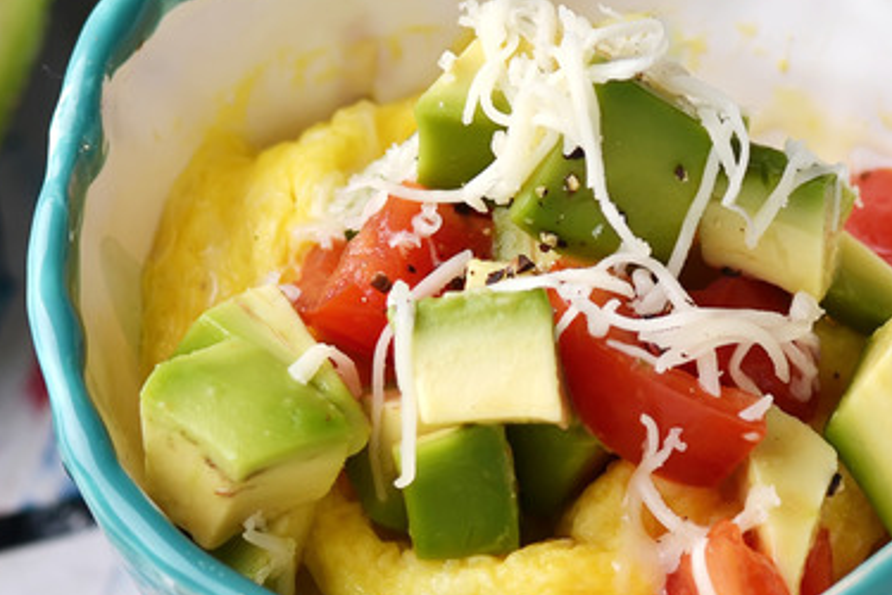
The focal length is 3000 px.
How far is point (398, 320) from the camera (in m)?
0.256
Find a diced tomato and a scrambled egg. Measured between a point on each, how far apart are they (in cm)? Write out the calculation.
Diced tomato: at (660, 401), depth ~ 25.5 cm
Scrambled egg: at (343, 546), depth ~ 26.5 cm
Gap in the image plane ~ 2.9 cm
Depth gap = 26.5 - 25.5 = 1.0 cm
Straight-line distance = sqrt(gap in the image plane**2 + depth gap**2) = sqrt(2.9**2 + 1.0**2) = 3.1 cm
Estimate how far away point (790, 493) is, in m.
0.255
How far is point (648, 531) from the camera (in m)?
0.259
